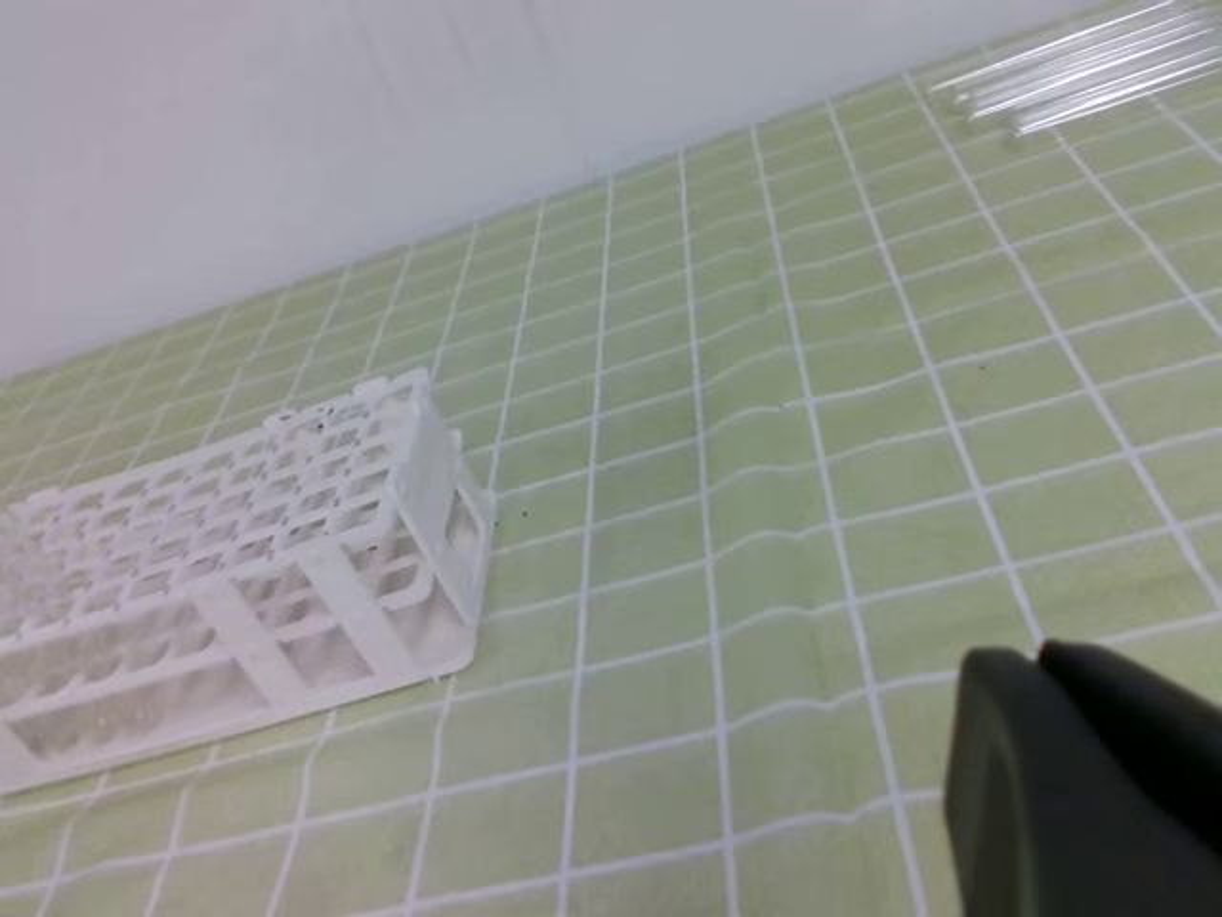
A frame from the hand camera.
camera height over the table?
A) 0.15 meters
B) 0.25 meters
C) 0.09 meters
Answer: B
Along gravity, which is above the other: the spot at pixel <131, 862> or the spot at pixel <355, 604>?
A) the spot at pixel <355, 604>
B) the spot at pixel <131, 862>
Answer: A
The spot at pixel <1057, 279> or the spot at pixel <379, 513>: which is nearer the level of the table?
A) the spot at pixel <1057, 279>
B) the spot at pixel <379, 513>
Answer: A
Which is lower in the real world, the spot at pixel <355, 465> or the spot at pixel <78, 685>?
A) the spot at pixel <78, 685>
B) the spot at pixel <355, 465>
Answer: A
